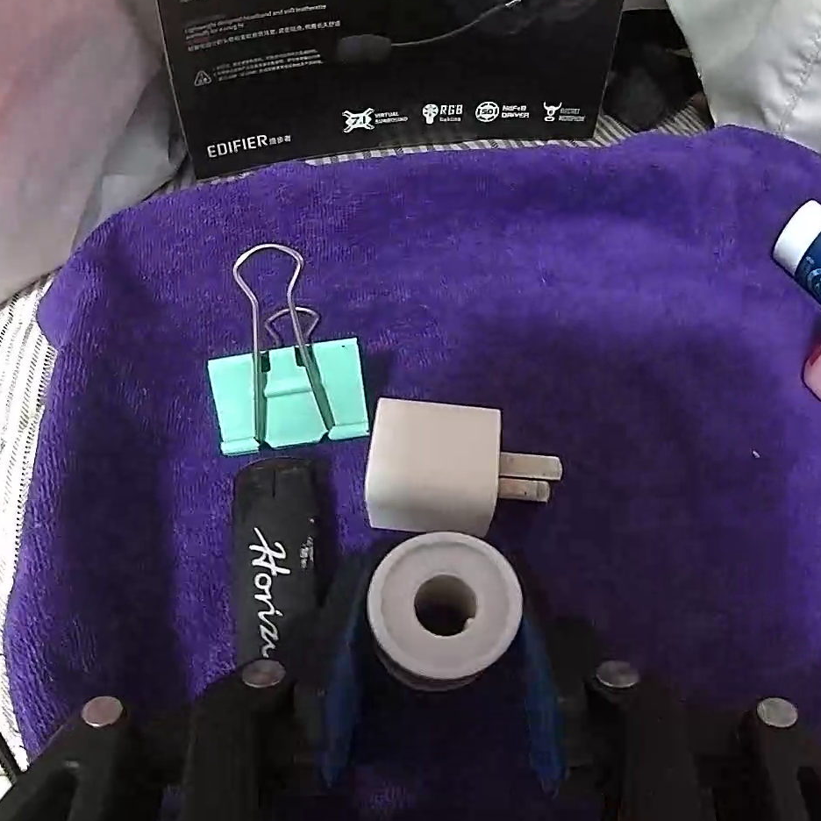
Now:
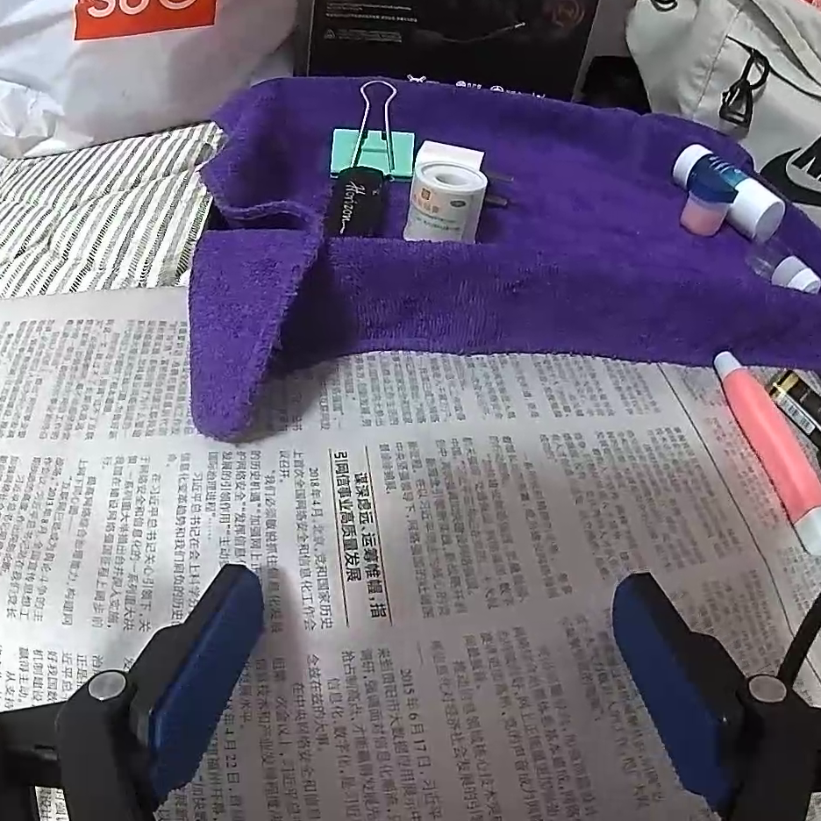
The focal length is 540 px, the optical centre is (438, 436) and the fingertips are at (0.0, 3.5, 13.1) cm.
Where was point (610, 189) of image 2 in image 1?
[697, 325]
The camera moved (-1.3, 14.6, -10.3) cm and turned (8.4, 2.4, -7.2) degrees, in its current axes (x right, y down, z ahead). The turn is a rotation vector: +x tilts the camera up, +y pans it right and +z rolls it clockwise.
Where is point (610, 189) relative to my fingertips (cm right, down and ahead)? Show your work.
In image 1: (697, 325)
Lens distortion: too large to triangulate
Estimated depth ≈ 28.8 cm
Right of the camera ≈ 10.3 cm
Down from the camera ≈ -14.8 cm
From the fingertips = (right, down, depth) − fingertips = (10.3, -14.8, 28.8) − (0.0, 3.5, 13.1) = (10.3, -18.3, 15.7) cm
Would the fingertips close on that exact spot? no
